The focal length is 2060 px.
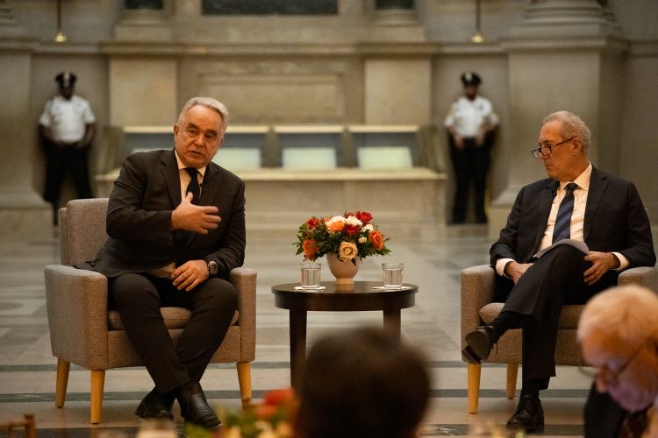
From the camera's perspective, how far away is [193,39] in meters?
26.7

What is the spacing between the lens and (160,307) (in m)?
8.43

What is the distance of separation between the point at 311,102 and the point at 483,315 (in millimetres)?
18797

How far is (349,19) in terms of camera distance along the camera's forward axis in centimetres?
2697

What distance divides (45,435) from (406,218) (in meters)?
16.0

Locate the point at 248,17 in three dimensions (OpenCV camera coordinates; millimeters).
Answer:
(-1049, -2643, 26894)

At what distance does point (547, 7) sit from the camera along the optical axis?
23.4 m

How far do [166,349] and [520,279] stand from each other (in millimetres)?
1447

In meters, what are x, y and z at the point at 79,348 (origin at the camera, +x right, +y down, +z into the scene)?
(-0.99, 0.51, 8.18)

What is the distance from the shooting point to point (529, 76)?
23400 mm

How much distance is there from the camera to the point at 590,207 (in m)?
8.74

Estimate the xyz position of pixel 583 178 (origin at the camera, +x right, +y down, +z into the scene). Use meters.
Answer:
(1.11, -0.18, 8.94)

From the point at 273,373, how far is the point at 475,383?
73.2 inches

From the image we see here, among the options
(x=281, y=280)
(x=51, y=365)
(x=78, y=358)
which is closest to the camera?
(x=78, y=358)

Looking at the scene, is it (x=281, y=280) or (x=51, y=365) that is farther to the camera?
(x=281, y=280)

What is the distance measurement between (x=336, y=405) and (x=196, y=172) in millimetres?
6005

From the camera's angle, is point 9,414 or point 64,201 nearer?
point 9,414

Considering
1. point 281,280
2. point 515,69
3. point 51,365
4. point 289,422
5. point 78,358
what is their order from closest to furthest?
point 289,422
point 78,358
point 51,365
point 281,280
point 515,69

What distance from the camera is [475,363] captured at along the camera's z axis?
8277 mm

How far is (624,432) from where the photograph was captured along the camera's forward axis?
14.0 ft

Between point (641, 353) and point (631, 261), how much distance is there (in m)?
4.63

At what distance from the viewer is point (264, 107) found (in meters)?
27.1

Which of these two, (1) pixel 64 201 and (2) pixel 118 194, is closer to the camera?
(2) pixel 118 194
